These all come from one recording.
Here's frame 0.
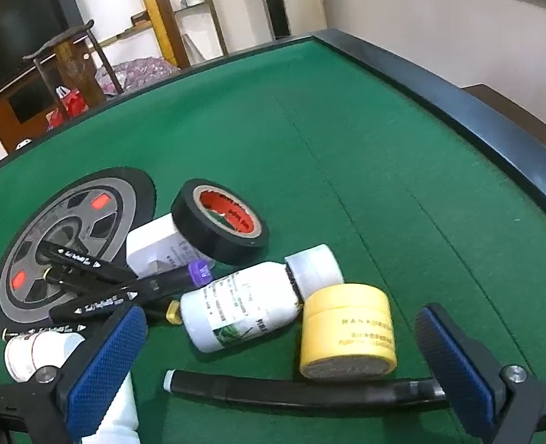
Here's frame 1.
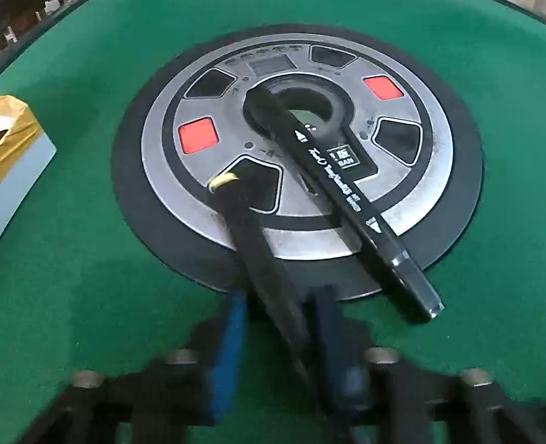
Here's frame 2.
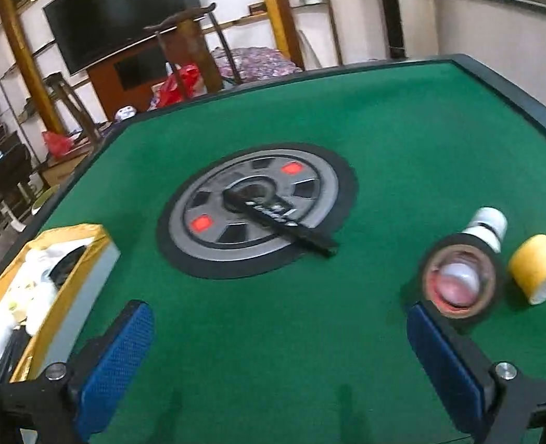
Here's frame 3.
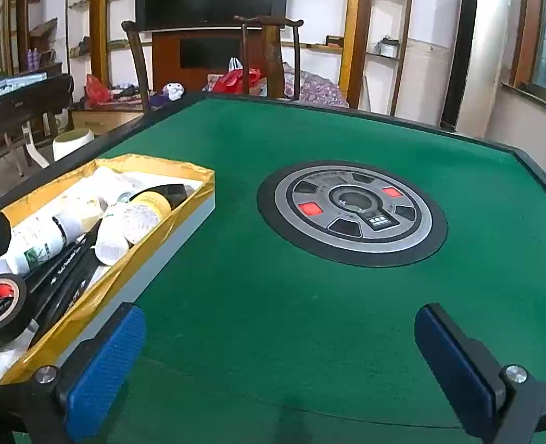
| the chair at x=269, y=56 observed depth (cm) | 148.7 |
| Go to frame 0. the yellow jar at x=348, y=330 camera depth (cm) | 11.6 |
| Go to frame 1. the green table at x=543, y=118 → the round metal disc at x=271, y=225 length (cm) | 24.0 |
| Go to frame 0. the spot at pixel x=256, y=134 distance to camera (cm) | 32.4 |
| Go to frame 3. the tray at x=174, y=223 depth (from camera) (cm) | 26.5 |
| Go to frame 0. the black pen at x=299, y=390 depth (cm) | 12.7 |
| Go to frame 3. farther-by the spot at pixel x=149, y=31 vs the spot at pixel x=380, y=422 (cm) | 195.9 |
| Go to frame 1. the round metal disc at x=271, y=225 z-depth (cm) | 14.7 |
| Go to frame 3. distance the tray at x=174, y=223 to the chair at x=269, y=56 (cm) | 148.6 |
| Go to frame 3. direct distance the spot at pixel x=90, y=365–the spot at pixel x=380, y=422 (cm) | 17.2 |
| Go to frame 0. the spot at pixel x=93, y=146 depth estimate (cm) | 43.1 |
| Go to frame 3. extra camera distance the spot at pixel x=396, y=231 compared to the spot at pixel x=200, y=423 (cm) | 17.1 |
